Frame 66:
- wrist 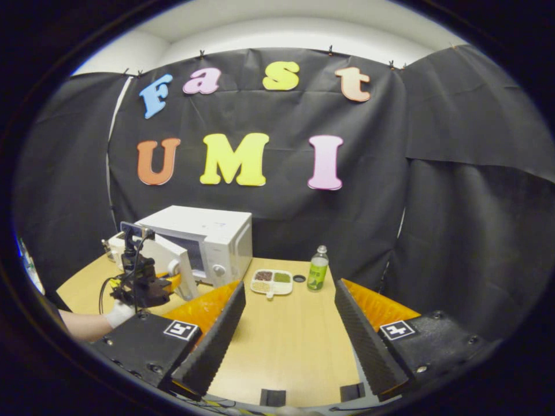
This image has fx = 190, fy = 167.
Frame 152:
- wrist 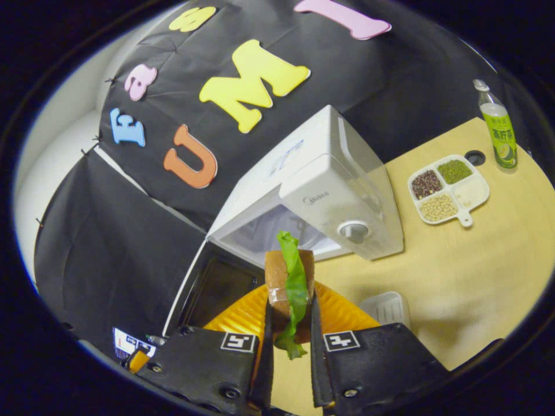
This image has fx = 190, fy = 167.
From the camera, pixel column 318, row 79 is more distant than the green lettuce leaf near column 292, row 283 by 33 centimeters.
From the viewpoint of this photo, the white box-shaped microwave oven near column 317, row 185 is 20 centimeters away.
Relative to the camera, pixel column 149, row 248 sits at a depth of 95 centimeters.
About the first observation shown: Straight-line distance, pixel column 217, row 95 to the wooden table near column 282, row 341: 126 centimeters.
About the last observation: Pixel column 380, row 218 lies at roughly 24 centimeters from the camera.
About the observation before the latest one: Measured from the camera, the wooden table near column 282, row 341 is 39 centimeters away.
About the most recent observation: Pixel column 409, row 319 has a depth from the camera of 19 centimeters.
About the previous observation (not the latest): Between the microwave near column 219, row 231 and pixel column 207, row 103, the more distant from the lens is pixel column 207, row 103.
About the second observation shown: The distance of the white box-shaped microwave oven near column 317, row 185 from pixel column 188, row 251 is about 118 centimeters.
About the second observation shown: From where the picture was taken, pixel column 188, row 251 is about 111 centimeters away.
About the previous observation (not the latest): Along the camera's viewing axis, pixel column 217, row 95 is 80 centimeters out.
